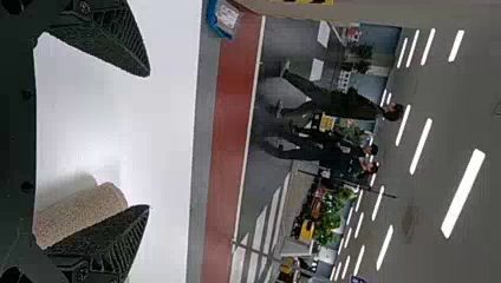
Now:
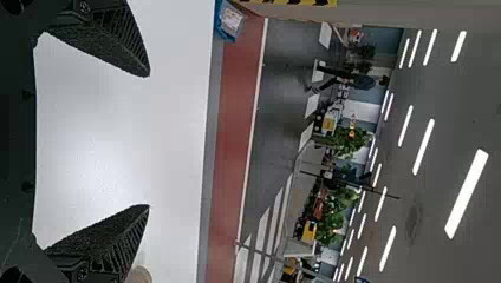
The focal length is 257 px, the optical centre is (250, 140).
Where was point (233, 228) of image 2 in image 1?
[230, 227]
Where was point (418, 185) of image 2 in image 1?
[416, 184]
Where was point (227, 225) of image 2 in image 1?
[224, 225]
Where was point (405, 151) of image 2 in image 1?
[403, 150]
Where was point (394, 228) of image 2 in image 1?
[391, 226]
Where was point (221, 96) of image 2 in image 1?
[218, 94]
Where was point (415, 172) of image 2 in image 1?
[412, 171]
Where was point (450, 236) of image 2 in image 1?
[447, 236]
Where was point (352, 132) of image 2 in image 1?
[350, 131]
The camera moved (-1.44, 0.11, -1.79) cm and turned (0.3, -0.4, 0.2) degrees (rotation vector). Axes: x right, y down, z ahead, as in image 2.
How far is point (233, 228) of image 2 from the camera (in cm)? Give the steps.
In image 1: (230, 227)
Lens distortion: small
Without the rotation = (230, 227) rotated by (-0.3, 0.4, -0.2) degrees = (232, 229)
Parallax in x = 232 - 233 = -1 px, too small to triangulate
Depth by eye ≈ 347.2 cm
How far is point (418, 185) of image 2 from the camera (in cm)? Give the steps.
In image 1: (416, 184)
Lens distortion: small
Without the rotation = (416, 184) rotated by (-0.3, 0.4, -0.2) degrees = (419, 185)
Parallax in x = 419 - 418 = 1 px, too small to triangulate
Depth by eye ≈ 531.4 cm
